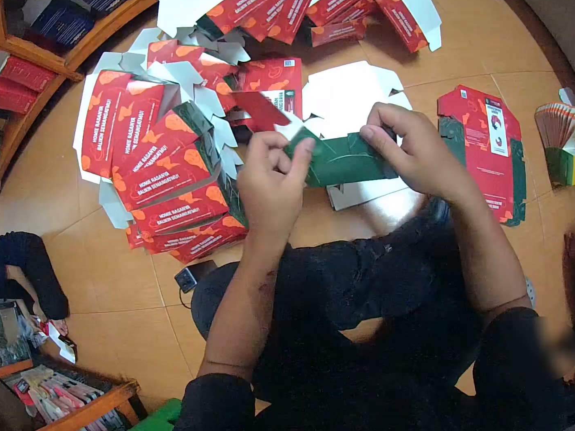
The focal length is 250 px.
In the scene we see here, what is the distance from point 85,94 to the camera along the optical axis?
0.35 meters

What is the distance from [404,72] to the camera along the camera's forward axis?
564 millimetres

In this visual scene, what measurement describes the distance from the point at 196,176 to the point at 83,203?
0.82 meters

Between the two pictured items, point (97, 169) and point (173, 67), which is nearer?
point (97, 169)

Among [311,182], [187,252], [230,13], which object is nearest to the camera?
[311,182]

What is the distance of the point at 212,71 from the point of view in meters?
0.38

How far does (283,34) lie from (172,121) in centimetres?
31.0

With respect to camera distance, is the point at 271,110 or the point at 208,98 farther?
the point at 271,110

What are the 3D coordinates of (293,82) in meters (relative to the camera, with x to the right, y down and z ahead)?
(0.016, -0.299, 0.508)

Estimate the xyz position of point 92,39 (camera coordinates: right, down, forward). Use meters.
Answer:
(-0.920, -0.857, 0.693)

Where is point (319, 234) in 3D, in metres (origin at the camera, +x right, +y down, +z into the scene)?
(0.074, 0.044, 0.577)

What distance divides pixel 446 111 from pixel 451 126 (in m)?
0.05

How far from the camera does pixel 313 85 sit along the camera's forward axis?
0.58 m

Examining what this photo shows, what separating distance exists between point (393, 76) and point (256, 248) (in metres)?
0.57

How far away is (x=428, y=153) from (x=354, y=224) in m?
0.37

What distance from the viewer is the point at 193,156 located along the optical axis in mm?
339

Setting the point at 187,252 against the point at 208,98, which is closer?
the point at 208,98

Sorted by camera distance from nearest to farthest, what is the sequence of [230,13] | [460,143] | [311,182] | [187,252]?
1. [311,182]
2. [230,13]
3. [187,252]
4. [460,143]

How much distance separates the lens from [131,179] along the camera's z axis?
0.34 meters

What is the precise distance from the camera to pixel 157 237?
0.42m

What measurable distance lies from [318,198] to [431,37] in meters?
0.62

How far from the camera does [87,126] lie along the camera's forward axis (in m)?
0.28

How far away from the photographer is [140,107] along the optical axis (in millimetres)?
293
